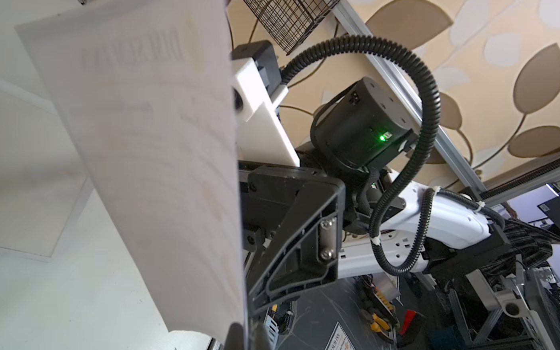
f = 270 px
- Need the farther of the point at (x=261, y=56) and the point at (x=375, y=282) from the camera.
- The point at (x=375, y=282)
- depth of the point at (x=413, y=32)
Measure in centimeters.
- 57.3 cm
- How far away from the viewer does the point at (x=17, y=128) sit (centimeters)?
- 22.3 cm
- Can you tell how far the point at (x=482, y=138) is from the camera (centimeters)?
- 64.3 cm
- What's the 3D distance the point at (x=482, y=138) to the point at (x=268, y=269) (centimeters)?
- 66.8 cm
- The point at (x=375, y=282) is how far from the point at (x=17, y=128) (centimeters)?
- 96.0 cm
